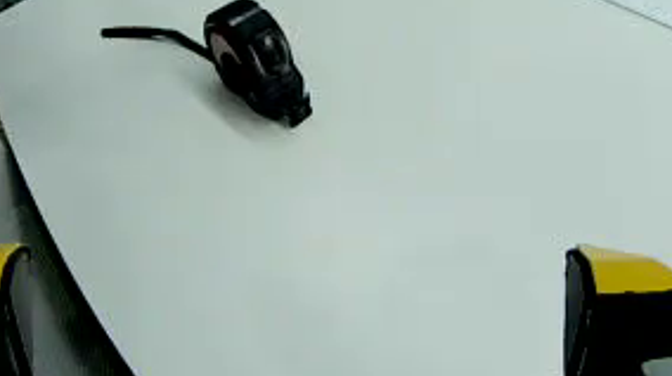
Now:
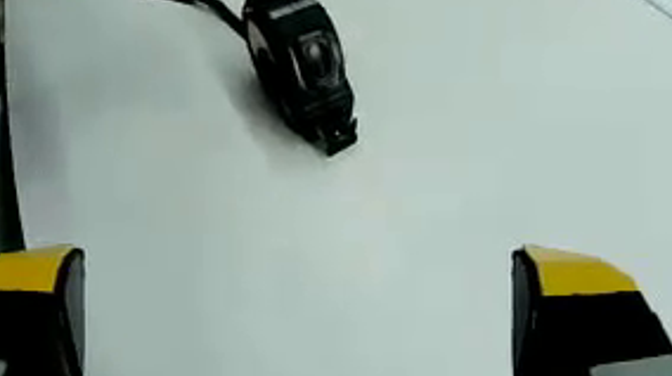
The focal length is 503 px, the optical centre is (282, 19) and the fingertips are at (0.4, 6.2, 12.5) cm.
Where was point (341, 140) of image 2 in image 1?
[301, 113]
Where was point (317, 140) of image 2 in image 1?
[281, 117]
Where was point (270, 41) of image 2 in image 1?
[233, 44]
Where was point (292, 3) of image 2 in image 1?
[244, 12]
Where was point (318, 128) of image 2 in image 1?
[281, 107]
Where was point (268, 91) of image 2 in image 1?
[232, 88]
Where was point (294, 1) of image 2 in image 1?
[245, 11]
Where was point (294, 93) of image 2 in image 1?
[257, 81]
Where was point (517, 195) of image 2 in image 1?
[459, 149]
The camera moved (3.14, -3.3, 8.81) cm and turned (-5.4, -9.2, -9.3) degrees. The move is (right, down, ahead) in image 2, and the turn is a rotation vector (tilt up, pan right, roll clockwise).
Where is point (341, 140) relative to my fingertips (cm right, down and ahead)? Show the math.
Same point in image 1: (301, 113)
Lens distortion: small
With the camera's turn undone = (301, 113) rotated by (5.4, 9.2, 9.3) degrees = (370, 74)
Disparity in y = 74 - 140 = -66 px
Pixels from centre = 74 - 19 = 55 px
Depth = (focal length × move down - pixels from centre × move ahead) / disparity = (503 × (-3.3) - 55 × 8.81) / (-66) = (-1659.9 - 484.55) / (-66) = -2144.45 / (-66) = 32.5 cm
Right of the camera ≈ 3.9 cm
Down from the camera ≈ 8.0 cm
From the fingertips = (right, down, depth) - fingertips = (3.9, 8.0, 32.5) - (0.4, 6.2, 12.5) = (3.5, 1.8, 20.0) cm
Between the fingers? no
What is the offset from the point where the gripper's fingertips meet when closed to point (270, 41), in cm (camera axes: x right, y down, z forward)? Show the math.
Same point in image 1: (233, 44)
Lens distortion: small
With the camera's turn undone = (233, 44) rotated by (5.4, 9.2, 9.3) degrees = (314, -5)
Disparity in y = -5 - 41 = -46 px
Pixels from centre = -5 - 19 = -24 px
Depth = (focal length × move down - pixels from centre × move ahead) / disparity = (503 × (-3.3) - (-24) × 8.81) / (-46) = (-1659.9 - (-211.44)) / (-46) = -1448.46 / (-46) = 31.5 cm
Right of the camera = (x - centre x) × depth / focal length = (270 - 282) × 31.5 / 503 = -0.8 cm
Down from the camera = (y - centre y) × depth / focal length = (41 - 19) × 31.5 / 503 = 1.4 cm
From the fingertips = (right, down, depth) - fingertips = (-0.8, 1.4, 31.5) - (0.4, 6.2, 12.5) = (-1.2, -4.8, 19.0) cm
Between the fingers? no
